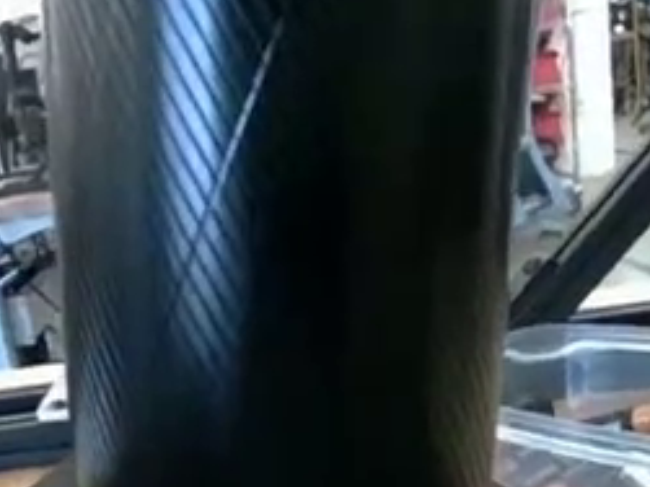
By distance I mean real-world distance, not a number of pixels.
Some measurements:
| dist the point at (433, 369) to the point at (594, 102) | 461.3 centimetres |
| depth to the point at (594, 102) | 444.8 centimetres |
| less depth (the point at (604, 312) vs the point at (490, 449)) | the point at (490, 449) |
| the point at (374, 420) observed depth | 6.4 centimetres |
| depth at the point at (433, 369) | 6.6 centimetres |
